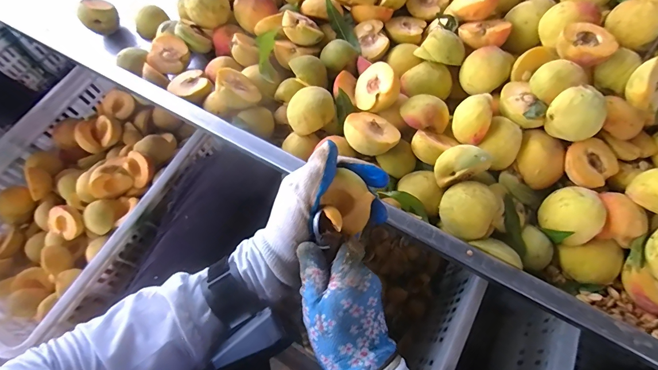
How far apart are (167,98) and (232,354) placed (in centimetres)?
33.7

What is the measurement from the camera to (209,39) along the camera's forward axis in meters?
0.535

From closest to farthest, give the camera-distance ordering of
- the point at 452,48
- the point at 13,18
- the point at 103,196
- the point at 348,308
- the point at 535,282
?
the point at 348,308
the point at 535,282
the point at 452,48
the point at 103,196
the point at 13,18

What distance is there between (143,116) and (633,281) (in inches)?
32.89

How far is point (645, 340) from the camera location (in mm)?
304

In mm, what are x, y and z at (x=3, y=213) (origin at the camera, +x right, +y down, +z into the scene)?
(-665, 58, 694)

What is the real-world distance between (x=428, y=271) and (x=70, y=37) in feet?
4.529

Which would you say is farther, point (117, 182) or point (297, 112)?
point (117, 182)

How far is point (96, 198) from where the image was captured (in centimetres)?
60.1

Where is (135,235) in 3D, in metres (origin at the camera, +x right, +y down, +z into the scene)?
(-0.342, 0.089, 0.602)

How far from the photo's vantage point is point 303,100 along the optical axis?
0.423 metres

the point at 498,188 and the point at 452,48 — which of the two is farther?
the point at 452,48

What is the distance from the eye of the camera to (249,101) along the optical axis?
0.462 metres

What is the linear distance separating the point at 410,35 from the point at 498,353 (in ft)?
1.975

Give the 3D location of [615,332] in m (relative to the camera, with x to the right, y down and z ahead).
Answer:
(0.259, 0.133, 0.308)

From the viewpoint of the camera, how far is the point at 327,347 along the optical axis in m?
0.273

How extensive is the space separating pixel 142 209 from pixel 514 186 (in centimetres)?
56.9

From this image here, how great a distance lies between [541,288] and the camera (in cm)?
32.8

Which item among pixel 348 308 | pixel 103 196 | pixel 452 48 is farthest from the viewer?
pixel 103 196

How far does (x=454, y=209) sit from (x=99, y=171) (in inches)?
22.17

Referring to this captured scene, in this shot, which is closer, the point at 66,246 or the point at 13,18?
the point at 66,246

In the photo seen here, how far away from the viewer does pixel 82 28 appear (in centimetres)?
116.2

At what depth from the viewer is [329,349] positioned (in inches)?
10.74
